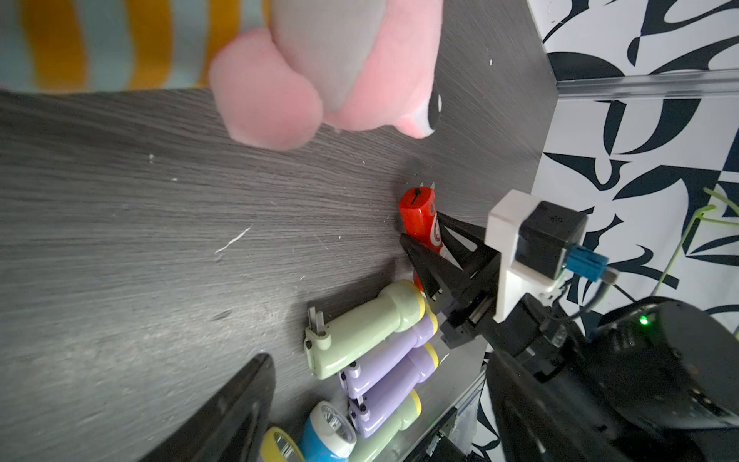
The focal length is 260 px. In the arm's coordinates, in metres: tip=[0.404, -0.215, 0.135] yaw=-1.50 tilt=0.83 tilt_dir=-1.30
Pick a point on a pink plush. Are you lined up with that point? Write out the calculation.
Pink plush: pixel (291, 77)
Spot straight below the gripper: (248, 264)
Gap right in the picture ≈ -0.003 m
Gap up in the picture ≈ 0.093 m
Picture right, in the arm's axes = (cos(yaw), sin(yaw)) = (cos(-1.50), sin(-1.50)) = (0.071, -0.997)
Picture up, in the arm's axes = (-sin(yaw), cos(yaw)) = (0.997, 0.071)
Move = gap right × picture right + gap up × picture up = -0.003 × (0.071, -0.997) + 0.093 × (0.997, 0.071) = (0.093, 0.010) m
Goal = tip + move = (0.404, -0.215) + (0.093, 0.010) = (0.497, -0.205) m
Length of the move = √(0.093² + 0.010²) = 0.094 m
Lined up (within 0.02 m)? 0.094 ≥ 0.02, so no
